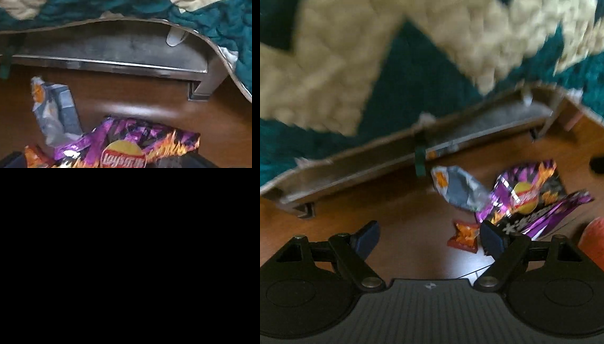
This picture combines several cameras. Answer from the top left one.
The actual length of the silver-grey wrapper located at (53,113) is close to 102 millimeters.
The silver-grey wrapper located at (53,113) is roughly 65 millimeters across.
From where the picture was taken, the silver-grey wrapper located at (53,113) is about 408 millimeters away.
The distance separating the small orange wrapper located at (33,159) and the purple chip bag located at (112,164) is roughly 118 millimeters.
